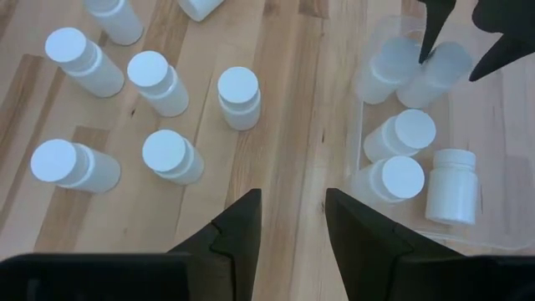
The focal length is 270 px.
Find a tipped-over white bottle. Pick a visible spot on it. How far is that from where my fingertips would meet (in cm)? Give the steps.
Where the fingertips would meet: pixel (294, 198), depth ≈ 10.9 cm
Tipped-over white bottle: pixel (69, 165), depth ≈ 21.6 cm
Ahead = object depth - fingertip depth = 21.6 - 10.9 = 10.7 cm
Right of the fingertips ≈ -17.0 cm
Down from the fingertips ≈ -0.7 cm
Straight-line distance = √(ahead² + right² + down²) = √(10.7² + (-17.0)² + (-0.7)²) = 20.1 cm
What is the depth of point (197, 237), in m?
0.066
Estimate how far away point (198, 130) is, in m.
0.300
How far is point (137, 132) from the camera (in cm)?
29.7
